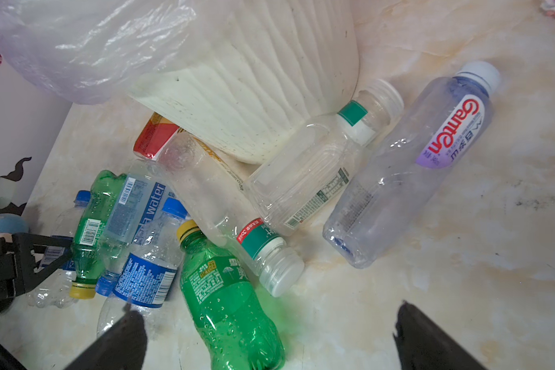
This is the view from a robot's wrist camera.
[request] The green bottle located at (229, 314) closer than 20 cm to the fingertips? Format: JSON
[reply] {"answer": true}
